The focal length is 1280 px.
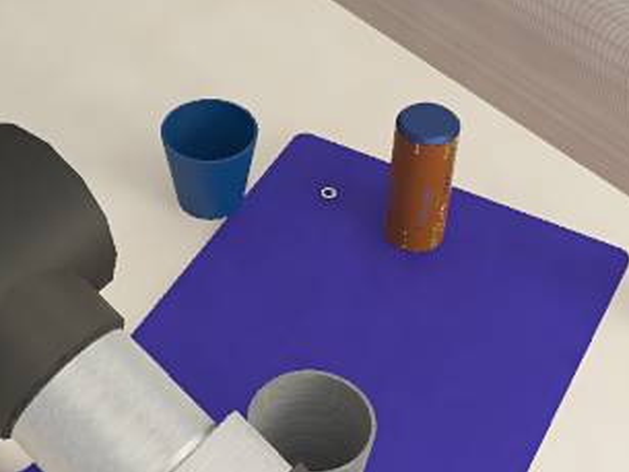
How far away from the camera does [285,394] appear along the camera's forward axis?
2.964 feet

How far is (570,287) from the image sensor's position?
1.117m

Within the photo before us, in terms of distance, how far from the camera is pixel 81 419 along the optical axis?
1.736 feet

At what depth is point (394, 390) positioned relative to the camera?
103.0 cm

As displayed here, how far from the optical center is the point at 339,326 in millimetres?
1073

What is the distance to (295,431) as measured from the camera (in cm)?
93.1

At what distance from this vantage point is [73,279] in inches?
22.01

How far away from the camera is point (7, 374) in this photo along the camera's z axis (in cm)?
53.2
